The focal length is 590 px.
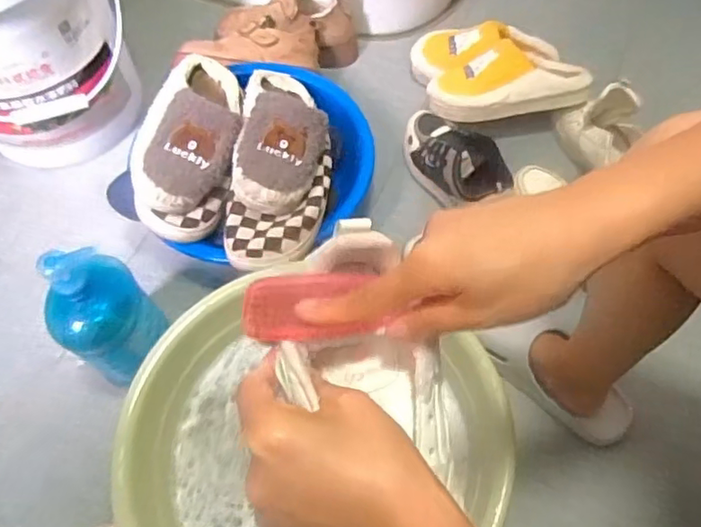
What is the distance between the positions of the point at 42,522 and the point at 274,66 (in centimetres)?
69.2

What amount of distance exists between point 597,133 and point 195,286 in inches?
25.12

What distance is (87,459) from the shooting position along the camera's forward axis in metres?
0.746

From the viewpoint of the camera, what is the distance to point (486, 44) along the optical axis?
940mm

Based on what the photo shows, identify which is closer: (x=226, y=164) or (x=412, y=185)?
(x=226, y=164)

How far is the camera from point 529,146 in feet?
3.142

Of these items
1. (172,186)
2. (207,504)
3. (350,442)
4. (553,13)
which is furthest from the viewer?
(553,13)

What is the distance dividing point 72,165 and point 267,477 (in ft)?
2.739

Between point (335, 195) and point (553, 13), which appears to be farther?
point (553, 13)

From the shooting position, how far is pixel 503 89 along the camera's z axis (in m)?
0.871

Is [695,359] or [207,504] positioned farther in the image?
[695,359]

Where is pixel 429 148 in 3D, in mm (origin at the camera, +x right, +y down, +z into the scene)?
(120, -174, 894)

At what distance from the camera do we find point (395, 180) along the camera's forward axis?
97.8cm

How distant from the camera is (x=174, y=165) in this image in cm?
74.9

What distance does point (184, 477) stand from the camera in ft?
2.163

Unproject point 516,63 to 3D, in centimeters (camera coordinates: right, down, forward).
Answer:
(25.2, -30.3, 88.7)

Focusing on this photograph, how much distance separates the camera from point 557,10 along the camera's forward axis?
1.098 m

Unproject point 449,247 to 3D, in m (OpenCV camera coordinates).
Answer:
(0.050, -0.008, 0.292)

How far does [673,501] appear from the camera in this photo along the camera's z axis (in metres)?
0.694

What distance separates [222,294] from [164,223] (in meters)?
0.150

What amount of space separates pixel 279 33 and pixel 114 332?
0.529m

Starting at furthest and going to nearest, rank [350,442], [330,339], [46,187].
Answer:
[46,187] > [330,339] > [350,442]

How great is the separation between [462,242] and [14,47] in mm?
718
